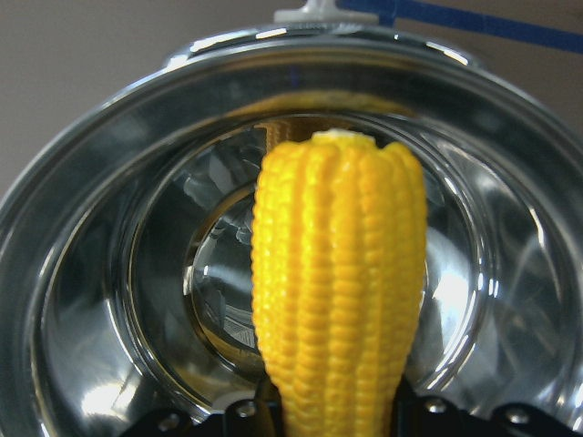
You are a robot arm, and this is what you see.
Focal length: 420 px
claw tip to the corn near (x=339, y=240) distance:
7.6 cm
